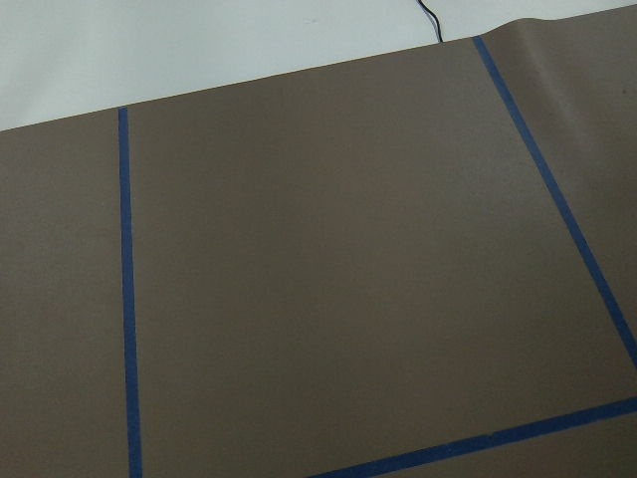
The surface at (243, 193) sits 45 cm from the camera.
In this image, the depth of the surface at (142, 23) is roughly 70 cm.
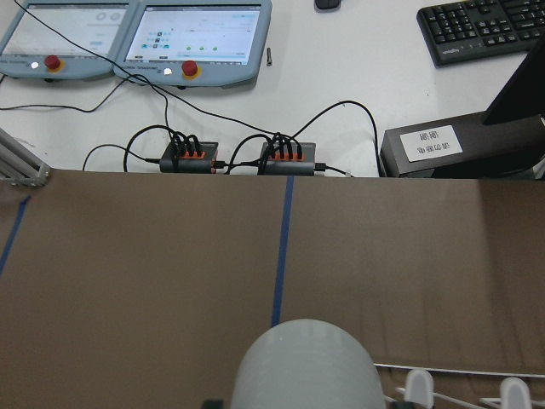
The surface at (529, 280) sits 46 cm from the camera.
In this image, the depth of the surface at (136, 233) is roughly 55 cm.
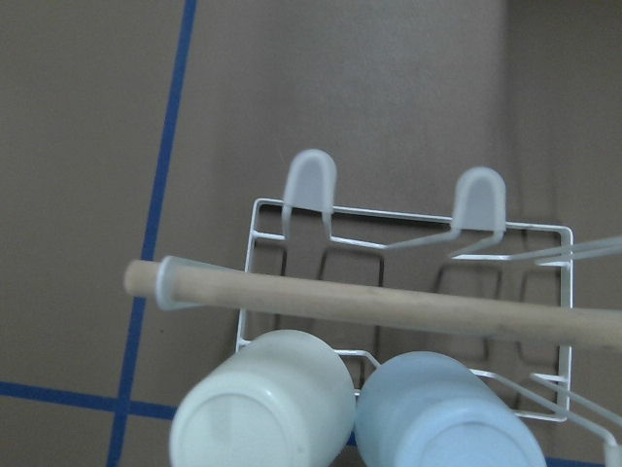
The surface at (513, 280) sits 33 cm from the camera.
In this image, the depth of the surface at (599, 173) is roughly 33 cm.
